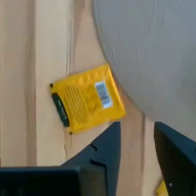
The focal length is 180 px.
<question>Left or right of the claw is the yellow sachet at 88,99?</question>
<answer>left</answer>
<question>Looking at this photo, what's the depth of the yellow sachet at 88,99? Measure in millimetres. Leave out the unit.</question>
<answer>204</answer>
